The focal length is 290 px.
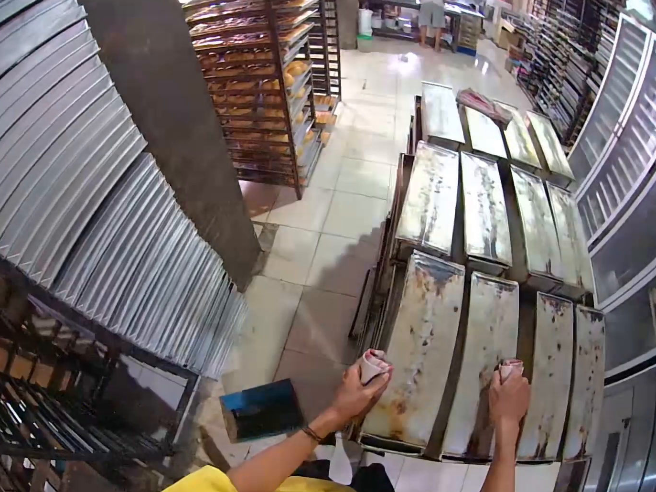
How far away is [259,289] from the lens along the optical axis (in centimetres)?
168.3

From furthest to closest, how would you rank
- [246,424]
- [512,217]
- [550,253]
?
[246,424]
[512,217]
[550,253]

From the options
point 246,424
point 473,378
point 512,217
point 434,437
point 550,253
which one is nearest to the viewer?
point 434,437

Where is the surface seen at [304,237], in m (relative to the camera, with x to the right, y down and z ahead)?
(-0.158, -0.056, 1.940)

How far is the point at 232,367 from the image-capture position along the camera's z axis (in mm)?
1354

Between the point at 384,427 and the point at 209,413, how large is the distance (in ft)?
3.790

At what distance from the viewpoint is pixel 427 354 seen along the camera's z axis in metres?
0.543

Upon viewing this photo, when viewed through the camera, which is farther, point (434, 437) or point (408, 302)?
point (408, 302)

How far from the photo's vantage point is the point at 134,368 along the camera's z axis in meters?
1.345

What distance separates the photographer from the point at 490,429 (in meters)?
0.442

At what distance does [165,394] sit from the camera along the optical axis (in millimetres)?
1292

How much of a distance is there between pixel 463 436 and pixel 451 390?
0.345 feet

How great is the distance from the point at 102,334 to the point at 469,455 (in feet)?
6.063

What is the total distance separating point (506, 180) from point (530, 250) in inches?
10.43

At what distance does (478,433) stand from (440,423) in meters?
0.091

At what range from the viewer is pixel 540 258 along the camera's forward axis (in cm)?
65.1

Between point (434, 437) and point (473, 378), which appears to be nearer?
point (434, 437)

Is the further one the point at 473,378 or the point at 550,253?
the point at 550,253

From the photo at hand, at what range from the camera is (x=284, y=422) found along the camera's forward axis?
138.5 cm

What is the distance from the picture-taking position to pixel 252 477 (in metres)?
0.377

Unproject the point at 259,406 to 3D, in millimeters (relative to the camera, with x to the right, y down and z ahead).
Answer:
(-328, 824, 1318)

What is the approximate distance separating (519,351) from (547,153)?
2.463 ft

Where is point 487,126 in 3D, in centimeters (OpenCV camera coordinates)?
(61.9, -44.3, 93.0)
